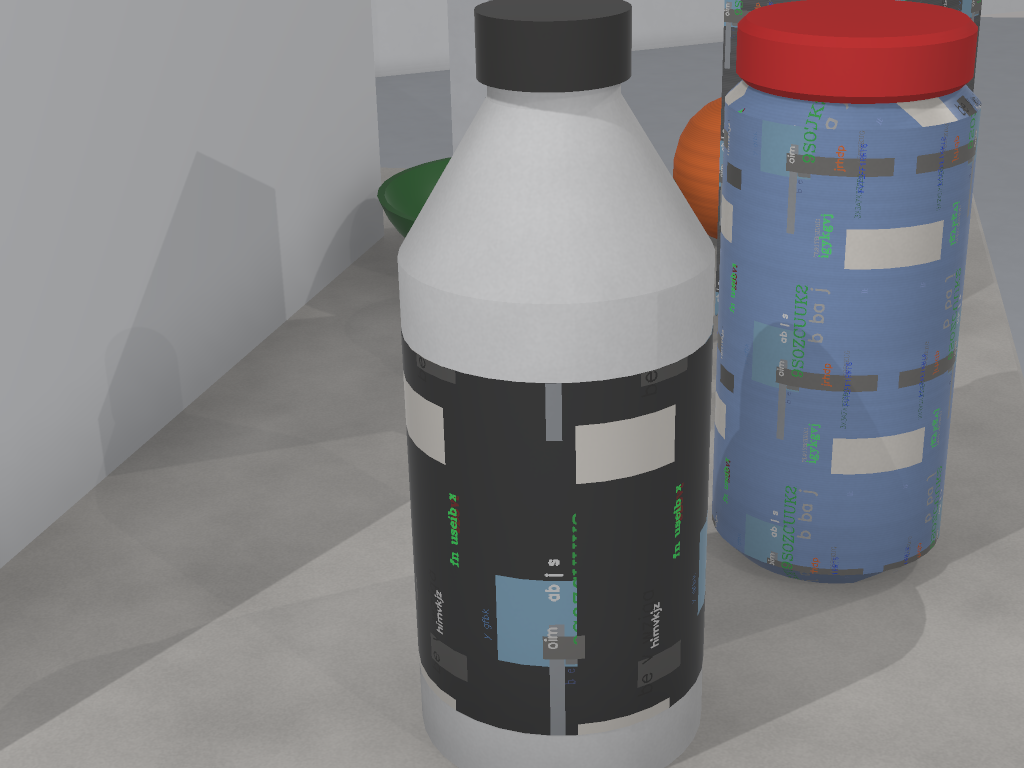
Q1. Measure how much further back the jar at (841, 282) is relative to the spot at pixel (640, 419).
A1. 7 centimetres

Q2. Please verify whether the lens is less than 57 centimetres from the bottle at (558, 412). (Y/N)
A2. Y

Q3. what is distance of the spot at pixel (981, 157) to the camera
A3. 326 centimetres

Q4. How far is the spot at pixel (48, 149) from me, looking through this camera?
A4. 43 centimetres

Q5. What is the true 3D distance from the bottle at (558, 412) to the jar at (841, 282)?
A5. 10 centimetres

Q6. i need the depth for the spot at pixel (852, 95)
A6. 35 centimetres

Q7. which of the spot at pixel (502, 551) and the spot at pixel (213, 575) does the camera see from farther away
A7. the spot at pixel (213, 575)

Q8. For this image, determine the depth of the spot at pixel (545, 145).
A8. 29 centimetres

